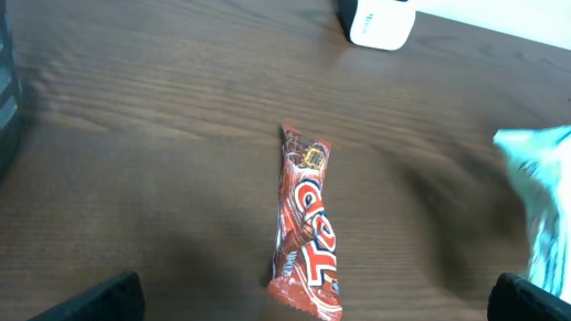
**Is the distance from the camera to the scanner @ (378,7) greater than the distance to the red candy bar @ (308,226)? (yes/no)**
Yes.

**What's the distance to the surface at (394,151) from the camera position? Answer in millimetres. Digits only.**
378

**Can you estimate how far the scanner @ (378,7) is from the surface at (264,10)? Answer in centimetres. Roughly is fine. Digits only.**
15

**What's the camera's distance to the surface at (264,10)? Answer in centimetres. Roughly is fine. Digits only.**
48

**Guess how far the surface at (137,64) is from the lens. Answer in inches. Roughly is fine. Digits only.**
14

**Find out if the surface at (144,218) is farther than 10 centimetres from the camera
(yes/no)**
Yes.

